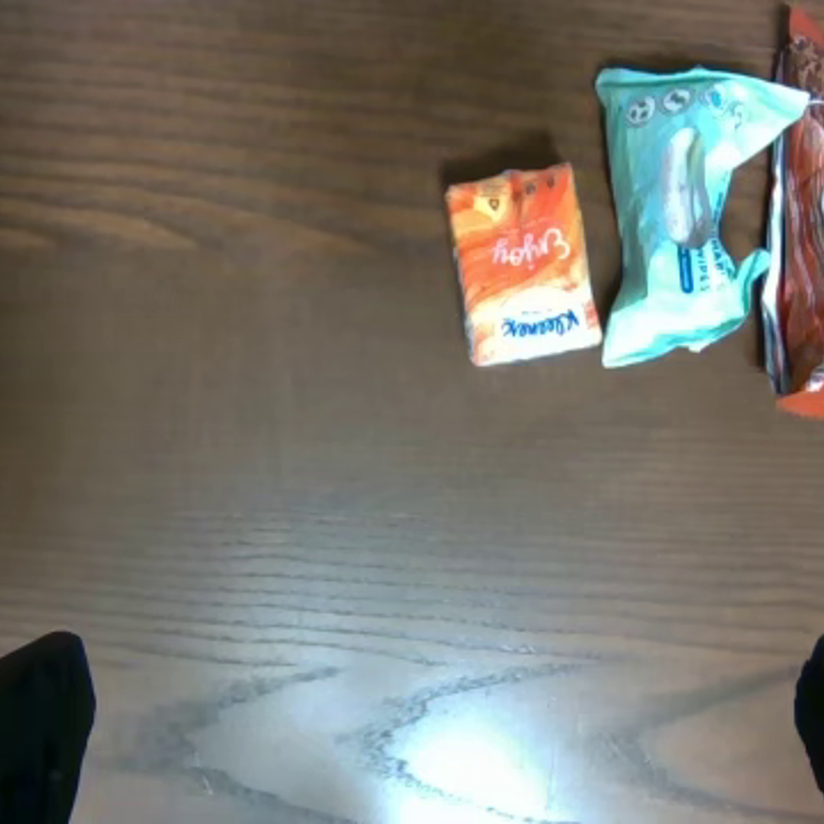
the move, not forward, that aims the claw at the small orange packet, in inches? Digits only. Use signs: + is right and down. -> (+1.1, -0.6)
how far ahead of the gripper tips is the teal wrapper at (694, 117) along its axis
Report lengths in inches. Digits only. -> 9.2
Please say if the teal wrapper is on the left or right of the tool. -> right
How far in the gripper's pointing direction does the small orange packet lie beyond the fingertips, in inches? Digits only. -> 9.0
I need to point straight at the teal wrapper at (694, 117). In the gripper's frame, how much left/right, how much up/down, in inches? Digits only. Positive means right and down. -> (+3.8, -1.9)
